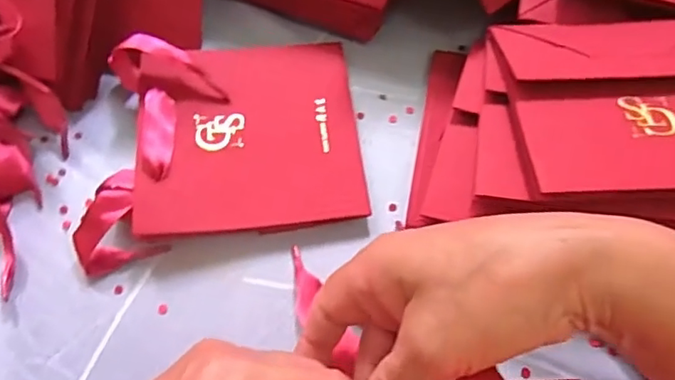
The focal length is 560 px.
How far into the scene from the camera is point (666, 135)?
296mm

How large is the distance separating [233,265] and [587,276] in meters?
0.20

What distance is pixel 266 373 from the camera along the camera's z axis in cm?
19.6

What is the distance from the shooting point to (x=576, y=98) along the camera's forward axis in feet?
1.03

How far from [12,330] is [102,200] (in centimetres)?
8.8

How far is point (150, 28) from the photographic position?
0.40m

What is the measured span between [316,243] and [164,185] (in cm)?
9.7

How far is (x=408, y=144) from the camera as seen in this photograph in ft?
1.21

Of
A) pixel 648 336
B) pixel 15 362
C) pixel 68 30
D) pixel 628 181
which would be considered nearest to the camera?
pixel 648 336

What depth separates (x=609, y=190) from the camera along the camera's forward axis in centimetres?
27.6

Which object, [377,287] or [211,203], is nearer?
[377,287]

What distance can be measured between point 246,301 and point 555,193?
178 mm

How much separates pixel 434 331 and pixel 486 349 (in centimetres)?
1.9

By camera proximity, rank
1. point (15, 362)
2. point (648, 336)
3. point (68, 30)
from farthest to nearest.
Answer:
point (68, 30), point (15, 362), point (648, 336)

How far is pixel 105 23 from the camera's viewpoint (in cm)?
38.8

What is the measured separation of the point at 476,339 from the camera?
19.8cm

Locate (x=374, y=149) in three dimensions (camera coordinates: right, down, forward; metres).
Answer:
(0.024, -0.027, 0.369)

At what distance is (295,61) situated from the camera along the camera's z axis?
1.289 feet

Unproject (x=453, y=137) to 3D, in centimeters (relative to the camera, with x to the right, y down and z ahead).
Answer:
(6.9, -3.1, 33.4)

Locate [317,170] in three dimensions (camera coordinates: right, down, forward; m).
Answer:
(-0.012, -0.012, 0.353)

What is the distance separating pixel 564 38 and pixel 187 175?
24.6cm

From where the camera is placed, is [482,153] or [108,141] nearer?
[482,153]

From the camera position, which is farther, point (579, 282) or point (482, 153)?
point (482, 153)
